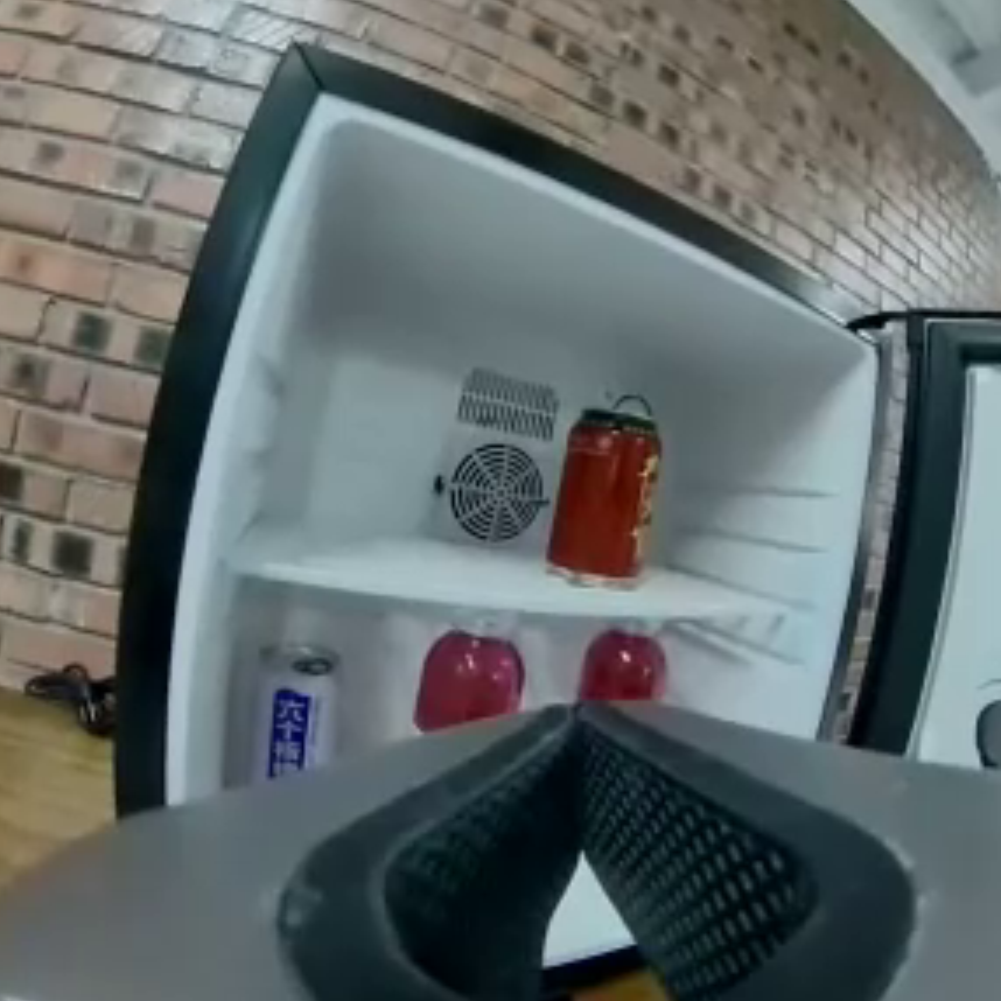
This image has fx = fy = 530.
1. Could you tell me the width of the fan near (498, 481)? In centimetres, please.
Probably around 8.3 cm.
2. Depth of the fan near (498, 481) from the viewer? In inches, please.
Depth: 17.3 in.
